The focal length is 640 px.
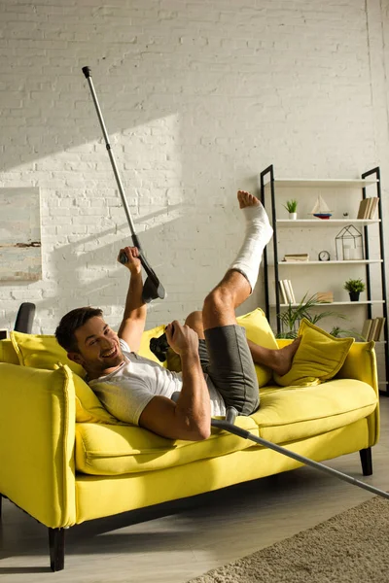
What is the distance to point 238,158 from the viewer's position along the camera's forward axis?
5.52 meters

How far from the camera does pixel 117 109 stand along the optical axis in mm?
5312

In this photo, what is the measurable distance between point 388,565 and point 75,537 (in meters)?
1.10

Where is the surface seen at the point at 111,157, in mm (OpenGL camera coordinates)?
(-495, 795, -3777)

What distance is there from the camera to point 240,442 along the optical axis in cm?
238

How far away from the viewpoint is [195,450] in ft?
7.39

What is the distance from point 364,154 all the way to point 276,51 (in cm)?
122

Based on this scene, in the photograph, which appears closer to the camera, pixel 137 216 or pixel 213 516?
pixel 213 516

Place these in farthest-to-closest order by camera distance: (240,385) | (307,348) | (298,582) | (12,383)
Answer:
(307,348), (240,385), (12,383), (298,582)

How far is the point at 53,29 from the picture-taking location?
17.2 feet

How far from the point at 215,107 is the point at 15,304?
93.8 inches

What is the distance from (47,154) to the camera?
17.0 ft

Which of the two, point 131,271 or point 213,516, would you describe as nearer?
point 213,516

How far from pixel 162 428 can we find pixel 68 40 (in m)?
4.14

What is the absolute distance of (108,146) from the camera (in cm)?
381

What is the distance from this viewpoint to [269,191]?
5.52 metres

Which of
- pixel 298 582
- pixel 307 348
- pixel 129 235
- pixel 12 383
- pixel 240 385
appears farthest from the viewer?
pixel 129 235

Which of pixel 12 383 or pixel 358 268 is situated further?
pixel 358 268

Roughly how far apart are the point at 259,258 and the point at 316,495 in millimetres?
1056

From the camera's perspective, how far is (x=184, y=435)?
6.94ft

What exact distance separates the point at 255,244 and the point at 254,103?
3098 millimetres

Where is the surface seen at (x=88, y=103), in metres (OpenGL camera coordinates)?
(-0.87, 1.55, -5.23)

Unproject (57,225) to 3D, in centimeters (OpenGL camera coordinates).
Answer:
(-111, 53, -518)
